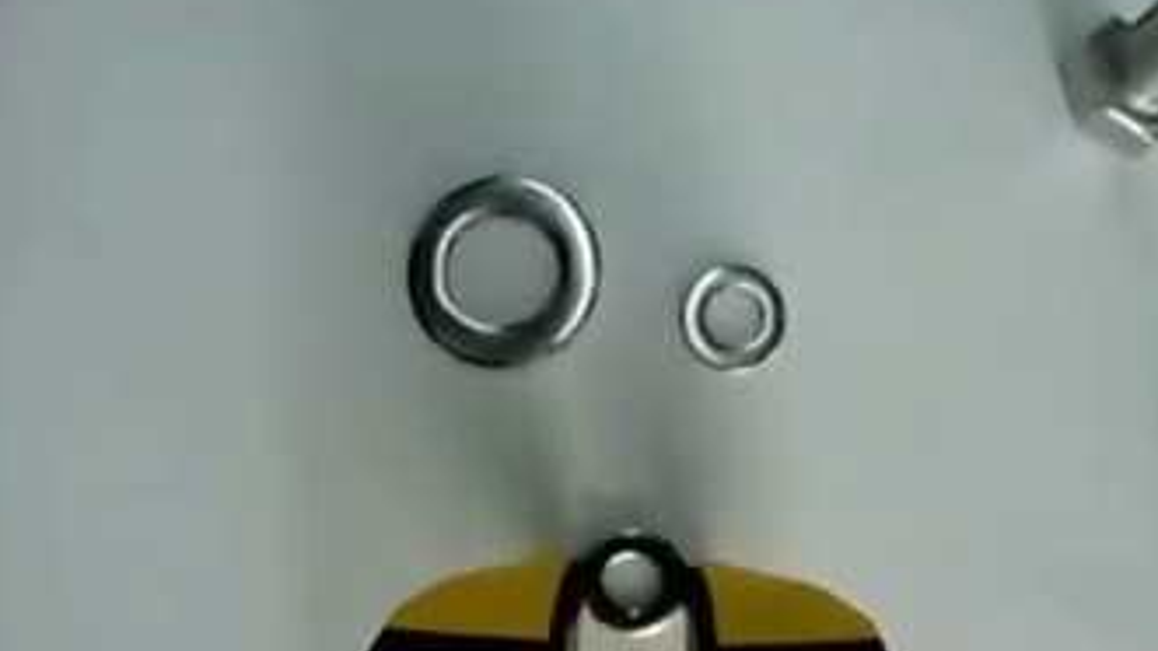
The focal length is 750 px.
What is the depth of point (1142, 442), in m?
0.122
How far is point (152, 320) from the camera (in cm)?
13.1
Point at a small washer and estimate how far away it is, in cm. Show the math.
Position in the image: (729, 281)
Opposite edges: (731, 267), (731, 369)
Size in the image = 369 - 267 = 102 px
Physical size ≈ 1.8 cm
Depth = focal length × physical size / size in the image = 750 × 1.8 / 102 = 13.2 cm
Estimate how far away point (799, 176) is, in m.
0.137
